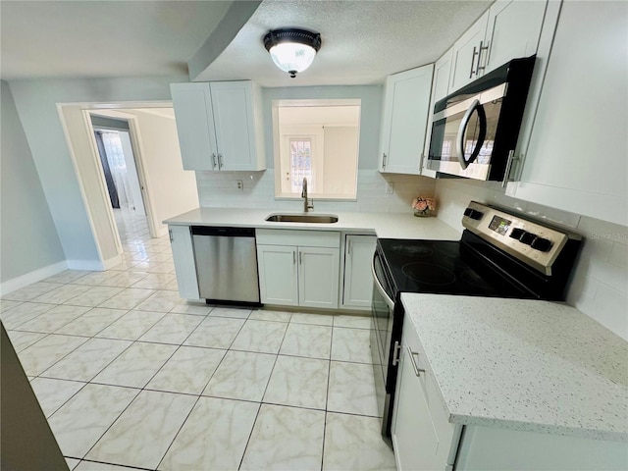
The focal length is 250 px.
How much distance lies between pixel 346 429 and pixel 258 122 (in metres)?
2.50

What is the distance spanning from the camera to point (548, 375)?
0.69m

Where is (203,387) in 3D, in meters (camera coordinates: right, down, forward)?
(-0.75, 1.03, 1.71)

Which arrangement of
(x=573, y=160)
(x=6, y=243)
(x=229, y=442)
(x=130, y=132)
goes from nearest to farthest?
1. (x=573, y=160)
2. (x=229, y=442)
3. (x=6, y=243)
4. (x=130, y=132)

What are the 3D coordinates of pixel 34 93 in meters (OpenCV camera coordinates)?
(-3.13, -1.59, 2.83)

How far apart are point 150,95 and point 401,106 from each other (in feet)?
8.47

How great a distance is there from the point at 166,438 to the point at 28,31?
2755 millimetres

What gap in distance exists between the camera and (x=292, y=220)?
270 cm

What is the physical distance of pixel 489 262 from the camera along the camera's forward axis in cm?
138

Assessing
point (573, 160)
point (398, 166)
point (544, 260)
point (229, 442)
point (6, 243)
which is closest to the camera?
point (573, 160)

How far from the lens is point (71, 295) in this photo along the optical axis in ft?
9.32

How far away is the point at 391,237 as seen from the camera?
1.83 m

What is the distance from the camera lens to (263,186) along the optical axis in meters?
2.76

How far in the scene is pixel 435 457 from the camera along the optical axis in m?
0.77

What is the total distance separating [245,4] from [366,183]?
1.72m

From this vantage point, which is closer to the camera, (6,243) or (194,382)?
(194,382)

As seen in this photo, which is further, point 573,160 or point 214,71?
point 214,71

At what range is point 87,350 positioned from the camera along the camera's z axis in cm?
204

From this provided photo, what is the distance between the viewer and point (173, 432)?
1.43m

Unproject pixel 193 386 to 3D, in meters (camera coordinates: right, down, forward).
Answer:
(-0.82, 1.03, 1.72)

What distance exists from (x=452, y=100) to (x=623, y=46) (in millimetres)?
837

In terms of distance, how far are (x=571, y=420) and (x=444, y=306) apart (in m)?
0.46

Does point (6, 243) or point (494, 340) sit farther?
point (6, 243)
